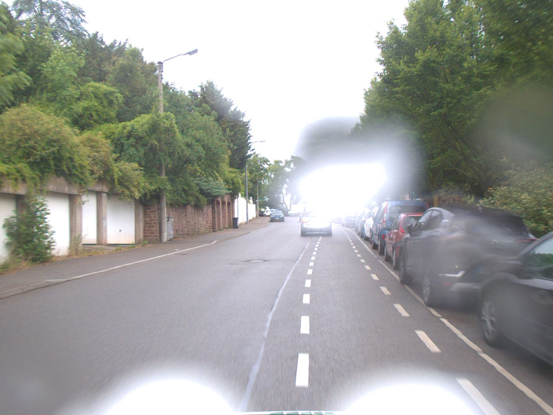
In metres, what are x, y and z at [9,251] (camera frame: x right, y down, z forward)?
(-7.67, 1.21, 16.15)

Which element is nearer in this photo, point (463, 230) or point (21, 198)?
point (463, 230)

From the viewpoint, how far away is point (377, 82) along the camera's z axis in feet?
55.2

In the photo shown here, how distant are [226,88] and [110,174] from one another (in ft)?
138

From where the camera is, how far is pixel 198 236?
32.4m

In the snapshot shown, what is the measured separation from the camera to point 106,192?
78.6 ft

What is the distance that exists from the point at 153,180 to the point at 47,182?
8.76 metres

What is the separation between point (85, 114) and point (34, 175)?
10953mm

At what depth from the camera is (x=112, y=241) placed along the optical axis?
24705 mm

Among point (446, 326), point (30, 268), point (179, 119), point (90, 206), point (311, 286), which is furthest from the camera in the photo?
point (179, 119)

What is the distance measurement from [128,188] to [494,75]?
1636 centimetres

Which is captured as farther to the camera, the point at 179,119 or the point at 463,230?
the point at 179,119

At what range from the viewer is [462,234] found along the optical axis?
8.44 m

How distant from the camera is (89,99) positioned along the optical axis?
1101 inches

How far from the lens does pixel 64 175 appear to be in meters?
19.3

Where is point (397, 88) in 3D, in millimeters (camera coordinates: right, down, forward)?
(3567, -3350, 16383)

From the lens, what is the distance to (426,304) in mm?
8985

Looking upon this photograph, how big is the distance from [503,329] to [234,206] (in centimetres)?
4508

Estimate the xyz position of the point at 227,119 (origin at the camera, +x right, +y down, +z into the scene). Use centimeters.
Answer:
(-499, -855, 5662)

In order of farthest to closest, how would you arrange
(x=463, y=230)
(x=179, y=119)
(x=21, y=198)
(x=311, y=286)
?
(x=179, y=119) > (x=21, y=198) > (x=311, y=286) > (x=463, y=230)

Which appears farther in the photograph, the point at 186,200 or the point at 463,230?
the point at 186,200

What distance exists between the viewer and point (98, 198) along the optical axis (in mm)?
23695

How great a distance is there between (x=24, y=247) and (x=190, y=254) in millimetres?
5405
